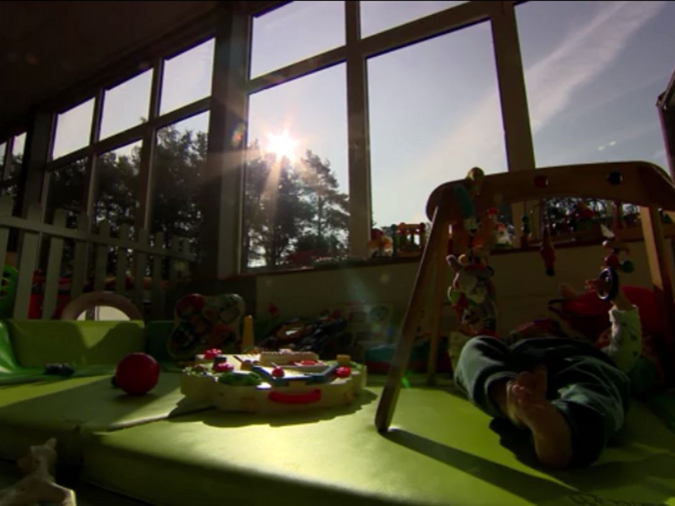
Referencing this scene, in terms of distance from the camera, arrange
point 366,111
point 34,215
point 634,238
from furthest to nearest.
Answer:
point 366,111 → point 34,215 → point 634,238

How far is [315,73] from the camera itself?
2509 millimetres

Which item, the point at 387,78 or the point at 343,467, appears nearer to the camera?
the point at 343,467

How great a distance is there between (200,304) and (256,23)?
223 centimetres

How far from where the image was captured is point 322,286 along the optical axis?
188 centimetres

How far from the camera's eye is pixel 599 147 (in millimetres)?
1556

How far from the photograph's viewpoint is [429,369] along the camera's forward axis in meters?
1.02

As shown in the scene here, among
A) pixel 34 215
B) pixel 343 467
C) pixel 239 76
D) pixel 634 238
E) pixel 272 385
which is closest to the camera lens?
pixel 343 467

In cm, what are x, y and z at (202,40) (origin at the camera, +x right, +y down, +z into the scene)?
(-104, -165, 307)

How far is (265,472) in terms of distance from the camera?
1.37 feet

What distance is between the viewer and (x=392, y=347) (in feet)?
4.50

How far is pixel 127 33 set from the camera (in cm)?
312

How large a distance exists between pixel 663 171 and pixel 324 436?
2.26 ft

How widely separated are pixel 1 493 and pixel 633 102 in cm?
203

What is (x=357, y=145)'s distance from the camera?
215 cm

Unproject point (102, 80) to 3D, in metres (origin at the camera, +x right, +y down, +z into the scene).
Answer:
(-2.14, -1.58, 3.62)

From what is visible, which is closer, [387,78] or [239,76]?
[387,78]

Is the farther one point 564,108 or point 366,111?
point 366,111

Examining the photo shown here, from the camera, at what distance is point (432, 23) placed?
2128mm

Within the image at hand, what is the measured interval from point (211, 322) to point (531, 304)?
1.25 meters

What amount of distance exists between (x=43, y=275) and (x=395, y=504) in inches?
100

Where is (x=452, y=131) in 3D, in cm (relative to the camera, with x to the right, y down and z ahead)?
(58, -62, 203)

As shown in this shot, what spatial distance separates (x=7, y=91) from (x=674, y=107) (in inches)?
189
